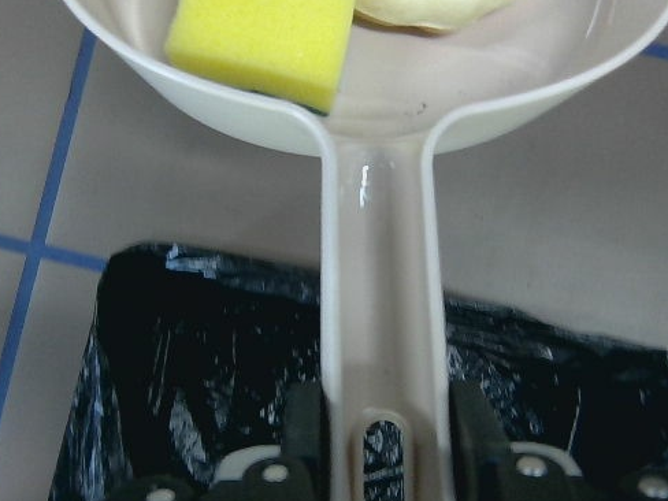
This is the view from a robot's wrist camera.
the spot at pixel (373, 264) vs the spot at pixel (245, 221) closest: The spot at pixel (373, 264)
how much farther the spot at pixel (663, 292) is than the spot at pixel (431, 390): 29.6 centimetres
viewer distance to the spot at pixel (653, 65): 45.2 centimetres
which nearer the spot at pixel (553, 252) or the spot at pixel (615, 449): The spot at pixel (615, 449)
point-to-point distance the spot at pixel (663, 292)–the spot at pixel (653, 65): 16.0 centimetres
